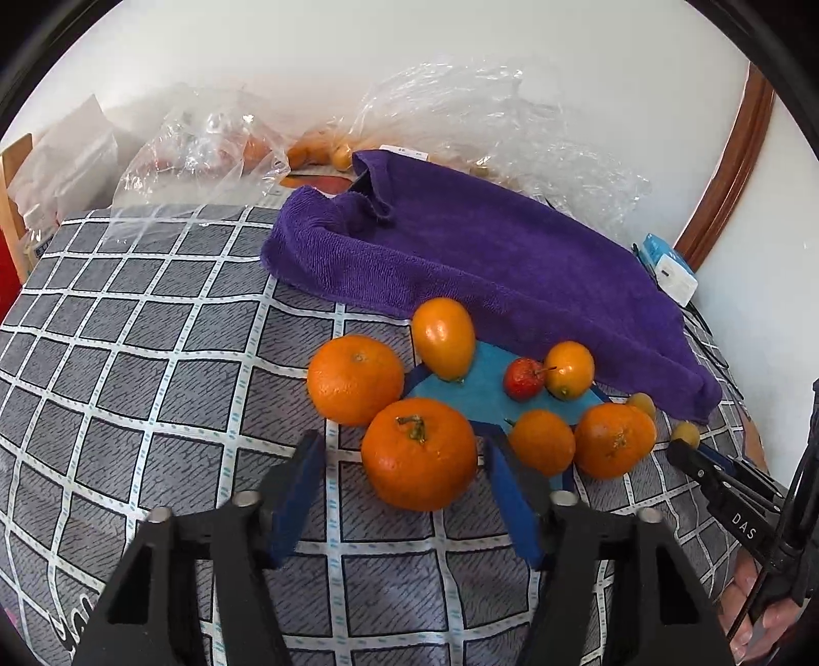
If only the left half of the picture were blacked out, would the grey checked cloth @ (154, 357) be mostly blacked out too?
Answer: yes
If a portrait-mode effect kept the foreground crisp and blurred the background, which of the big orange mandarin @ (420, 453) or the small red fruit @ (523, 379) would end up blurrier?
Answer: the small red fruit
